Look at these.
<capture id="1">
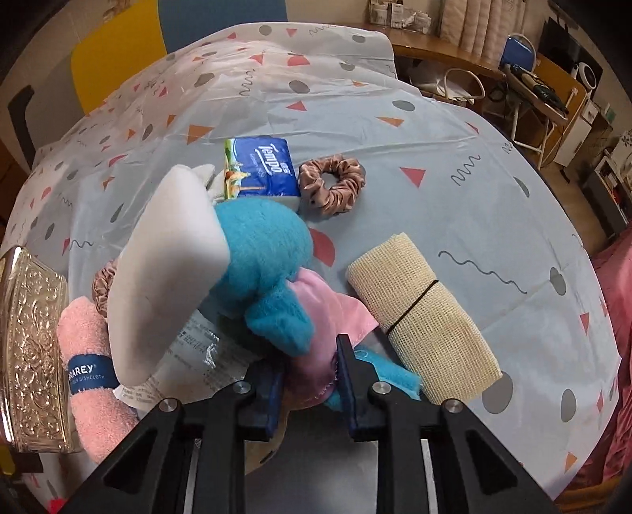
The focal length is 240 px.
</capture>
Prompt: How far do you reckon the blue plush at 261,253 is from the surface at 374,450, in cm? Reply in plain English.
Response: roughly 12.8 cm

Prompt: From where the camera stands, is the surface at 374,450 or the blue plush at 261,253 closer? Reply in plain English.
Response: The blue plush at 261,253, I think.

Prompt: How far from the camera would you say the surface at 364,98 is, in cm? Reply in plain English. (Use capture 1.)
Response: It's roughly 26.0 cm from the lens.

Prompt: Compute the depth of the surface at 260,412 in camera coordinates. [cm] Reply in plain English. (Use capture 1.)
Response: It's roughly 7.0 cm from the lens.

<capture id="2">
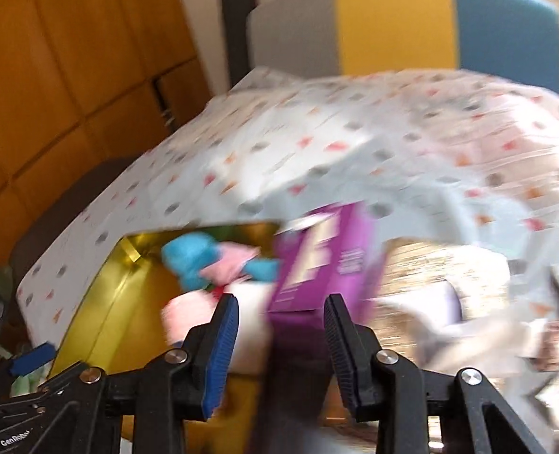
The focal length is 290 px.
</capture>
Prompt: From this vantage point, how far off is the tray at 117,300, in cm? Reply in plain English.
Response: Somewhere near 39.0 cm.

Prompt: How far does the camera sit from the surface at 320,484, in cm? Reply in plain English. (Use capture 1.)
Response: Close to 10.6 cm.

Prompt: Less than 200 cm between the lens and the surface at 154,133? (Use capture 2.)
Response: yes

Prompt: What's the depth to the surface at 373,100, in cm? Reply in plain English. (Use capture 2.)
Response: It's roughly 70.2 cm from the lens.

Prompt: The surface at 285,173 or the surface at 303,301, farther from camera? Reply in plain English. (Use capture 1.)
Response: The surface at 285,173, by depth.

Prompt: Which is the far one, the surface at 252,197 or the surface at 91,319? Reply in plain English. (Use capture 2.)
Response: The surface at 252,197.

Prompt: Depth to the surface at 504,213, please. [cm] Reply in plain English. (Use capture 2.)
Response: The depth is 33.8 cm.

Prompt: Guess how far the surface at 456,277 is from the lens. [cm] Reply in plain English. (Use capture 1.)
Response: About 15.6 cm.

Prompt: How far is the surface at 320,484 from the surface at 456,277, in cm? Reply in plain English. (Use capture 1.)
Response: Around 16.8 cm.

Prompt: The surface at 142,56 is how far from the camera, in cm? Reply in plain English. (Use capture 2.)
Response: About 107.5 cm.

